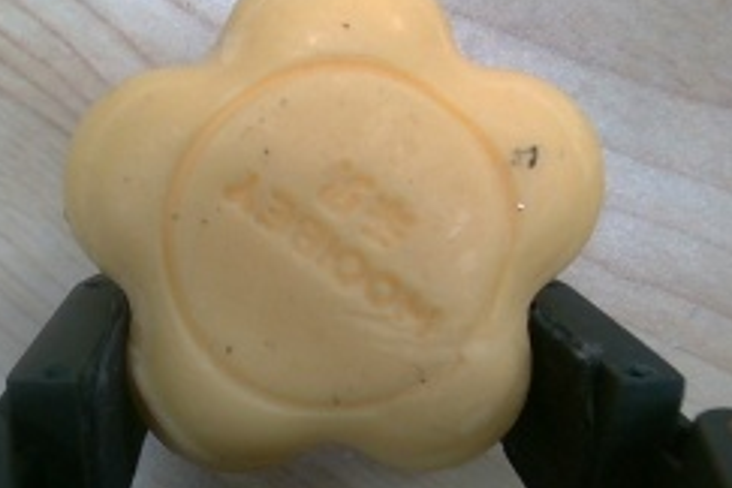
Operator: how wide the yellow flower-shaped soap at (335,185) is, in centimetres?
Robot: about 5.7 centimetres
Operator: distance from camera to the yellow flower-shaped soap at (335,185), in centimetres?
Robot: about 6.5 centimetres
